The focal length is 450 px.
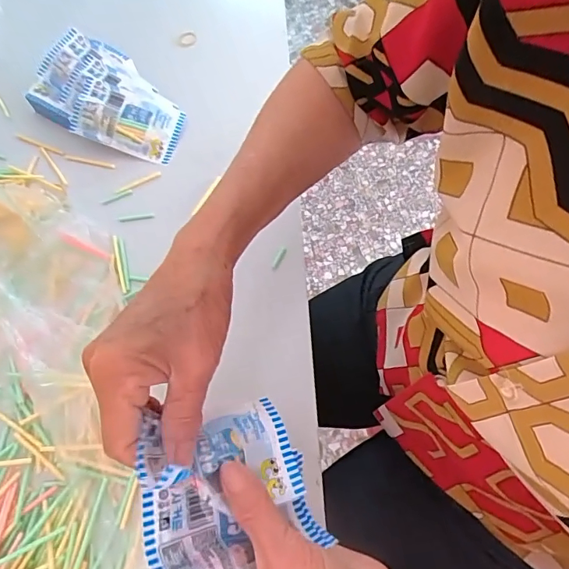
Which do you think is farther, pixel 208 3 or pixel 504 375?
pixel 208 3

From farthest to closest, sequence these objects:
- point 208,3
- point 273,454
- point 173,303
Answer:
point 208,3, point 273,454, point 173,303

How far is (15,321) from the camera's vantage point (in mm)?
387

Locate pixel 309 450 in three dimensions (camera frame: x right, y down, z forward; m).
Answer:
(0.020, 0.133, 0.360)

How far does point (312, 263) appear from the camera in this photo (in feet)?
3.91

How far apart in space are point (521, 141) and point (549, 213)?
3.9 cm

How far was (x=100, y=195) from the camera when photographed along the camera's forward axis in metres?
0.46

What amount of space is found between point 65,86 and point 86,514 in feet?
1.33

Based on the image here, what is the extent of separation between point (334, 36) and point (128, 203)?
25.6 cm

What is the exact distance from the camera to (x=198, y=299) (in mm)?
238

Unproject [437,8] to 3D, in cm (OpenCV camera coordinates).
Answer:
(8.5, -15.2, 24.9)

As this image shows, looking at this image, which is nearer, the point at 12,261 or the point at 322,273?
the point at 12,261

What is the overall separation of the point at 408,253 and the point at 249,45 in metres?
0.68

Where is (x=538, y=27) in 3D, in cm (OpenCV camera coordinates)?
(10.8, -10.9, 19.1)

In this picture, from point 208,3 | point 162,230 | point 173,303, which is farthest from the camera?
point 208,3

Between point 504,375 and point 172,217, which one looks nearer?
point 504,375

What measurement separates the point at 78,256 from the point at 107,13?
529 mm

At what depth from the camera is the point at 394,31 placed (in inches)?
10.91

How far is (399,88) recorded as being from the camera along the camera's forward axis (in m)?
0.29

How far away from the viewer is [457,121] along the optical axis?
0.24m

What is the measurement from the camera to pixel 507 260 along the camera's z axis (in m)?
0.23

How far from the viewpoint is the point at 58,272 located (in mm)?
409

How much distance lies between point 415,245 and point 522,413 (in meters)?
0.25
